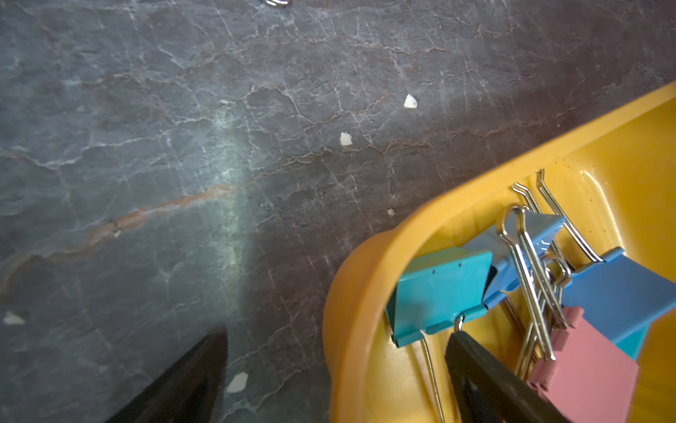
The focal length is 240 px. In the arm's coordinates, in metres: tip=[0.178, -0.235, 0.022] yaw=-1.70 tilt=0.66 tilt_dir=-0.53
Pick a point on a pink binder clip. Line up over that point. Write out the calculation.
Pink binder clip: at (588, 382)
Where the gripper would land: (324, 328)
Gap right in the picture ≈ 0.115 m
Gap up in the picture ≈ -0.021 m
Picture right, in the arm's axes = (cos(yaw), sin(yaw)) = (cos(-1.70), sin(-1.70)) = (-0.129, -0.992)
Picture up, in the arm's axes = (-sin(yaw), cos(yaw)) = (0.992, -0.129)
Move = gap right · picture right + gap up · picture up = 0.115 · (-0.129, -0.992) + (-0.021) · (0.992, -0.129) = (-0.036, -0.111) m
Goal = tip + move = (0.178, -0.235) + (-0.036, -0.111) = (0.142, -0.346) m
Length of the move = √((-0.036)² + (-0.111)²) = 0.117 m
Lined up before moving (within 0.02 m)? 0.117 ≥ 0.02, so no
